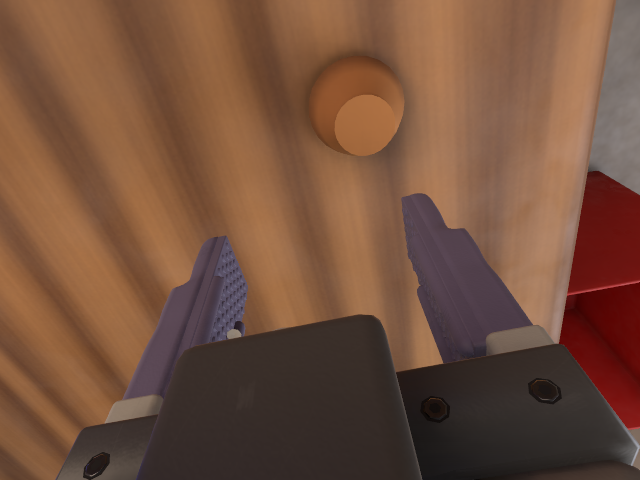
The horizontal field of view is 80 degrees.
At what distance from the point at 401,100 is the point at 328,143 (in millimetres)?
36

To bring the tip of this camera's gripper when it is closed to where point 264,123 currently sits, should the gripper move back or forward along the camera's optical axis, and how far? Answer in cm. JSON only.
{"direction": "forward", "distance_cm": 2.4}

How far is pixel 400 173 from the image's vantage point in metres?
0.199

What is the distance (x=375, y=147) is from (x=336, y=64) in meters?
0.041

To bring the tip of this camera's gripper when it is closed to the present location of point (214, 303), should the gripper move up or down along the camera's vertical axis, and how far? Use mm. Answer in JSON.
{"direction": "down", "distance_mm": 18}

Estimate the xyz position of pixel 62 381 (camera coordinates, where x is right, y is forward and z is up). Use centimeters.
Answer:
(-18.6, 27.7, -10.2)

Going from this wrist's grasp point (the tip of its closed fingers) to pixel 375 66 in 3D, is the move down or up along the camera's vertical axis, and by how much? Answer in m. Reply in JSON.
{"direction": "up", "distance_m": 0.074}

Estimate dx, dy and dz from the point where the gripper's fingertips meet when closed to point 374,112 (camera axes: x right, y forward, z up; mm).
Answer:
(21, -10, 51)

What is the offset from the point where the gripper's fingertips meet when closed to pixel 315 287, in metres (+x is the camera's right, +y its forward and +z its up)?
(-0.003, 0.079, -0.028)

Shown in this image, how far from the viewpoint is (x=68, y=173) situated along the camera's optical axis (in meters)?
0.193

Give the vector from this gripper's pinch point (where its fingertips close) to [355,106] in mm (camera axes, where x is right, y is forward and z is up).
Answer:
(14, -12, 53)

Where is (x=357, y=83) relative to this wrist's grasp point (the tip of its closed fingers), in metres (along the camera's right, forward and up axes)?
(0.015, -0.007, 0.064)

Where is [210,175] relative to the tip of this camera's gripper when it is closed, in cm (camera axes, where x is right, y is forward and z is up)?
(-5.6, 3.7, 3.5)

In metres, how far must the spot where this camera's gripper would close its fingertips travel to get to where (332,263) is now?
0.071

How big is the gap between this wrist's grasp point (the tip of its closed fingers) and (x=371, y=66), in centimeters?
7.7

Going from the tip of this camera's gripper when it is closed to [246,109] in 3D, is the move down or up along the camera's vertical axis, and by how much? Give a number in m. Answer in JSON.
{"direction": "up", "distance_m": 0.063}

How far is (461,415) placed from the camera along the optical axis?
6.2 centimetres

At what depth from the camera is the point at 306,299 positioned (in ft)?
0.796

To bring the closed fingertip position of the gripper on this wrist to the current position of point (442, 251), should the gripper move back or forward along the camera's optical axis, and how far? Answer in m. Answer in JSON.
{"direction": "back", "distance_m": 0.045}
